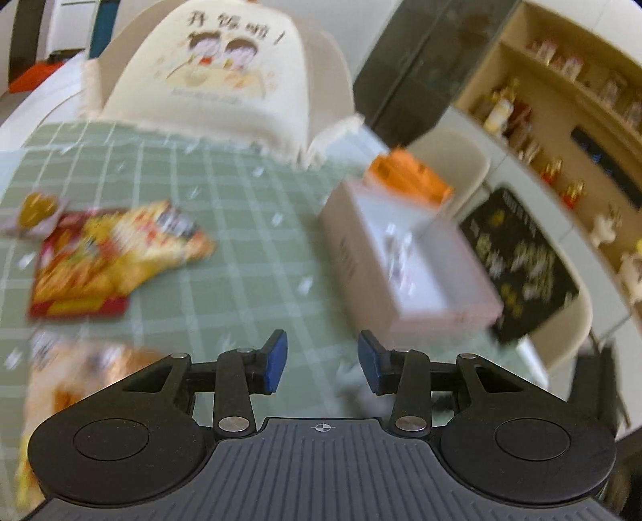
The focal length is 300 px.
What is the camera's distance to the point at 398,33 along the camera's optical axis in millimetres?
1394

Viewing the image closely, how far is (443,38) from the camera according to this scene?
1.19 metres

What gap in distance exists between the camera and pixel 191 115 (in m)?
0.39

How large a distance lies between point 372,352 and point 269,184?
1.093ft

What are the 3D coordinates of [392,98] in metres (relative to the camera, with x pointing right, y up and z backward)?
(0.412, 0.971, -1.525)

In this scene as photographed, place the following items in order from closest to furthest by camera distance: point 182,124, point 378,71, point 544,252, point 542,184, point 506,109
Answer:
point 544,252 → point 182,124 → point 542,184 → point 506,109 → point 378,71

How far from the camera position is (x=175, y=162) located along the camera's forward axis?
34.5 cm

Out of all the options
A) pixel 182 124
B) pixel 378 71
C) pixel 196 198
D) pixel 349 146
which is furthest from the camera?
pixel 378 71

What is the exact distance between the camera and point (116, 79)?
1.096 feet

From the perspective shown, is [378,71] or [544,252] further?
[378,71]

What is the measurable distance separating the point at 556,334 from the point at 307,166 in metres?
0.70

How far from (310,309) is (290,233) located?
0.10 metres

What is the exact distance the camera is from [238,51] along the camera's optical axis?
1.247ft

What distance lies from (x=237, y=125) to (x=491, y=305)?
0.45 m

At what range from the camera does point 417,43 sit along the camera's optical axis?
4.292 ft

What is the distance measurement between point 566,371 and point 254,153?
121.1 cm

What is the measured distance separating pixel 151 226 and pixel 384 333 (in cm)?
23.2

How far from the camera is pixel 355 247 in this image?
1.035 feet

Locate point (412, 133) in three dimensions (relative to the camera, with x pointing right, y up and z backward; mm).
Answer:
(487, 704, -1446)

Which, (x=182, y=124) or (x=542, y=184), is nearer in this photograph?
(x=182, y=124)

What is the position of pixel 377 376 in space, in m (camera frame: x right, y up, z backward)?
(0.019, -0.038, -0.098)

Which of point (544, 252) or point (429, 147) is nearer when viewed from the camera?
point (544, 252)

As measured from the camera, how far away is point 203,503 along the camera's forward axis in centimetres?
3.6
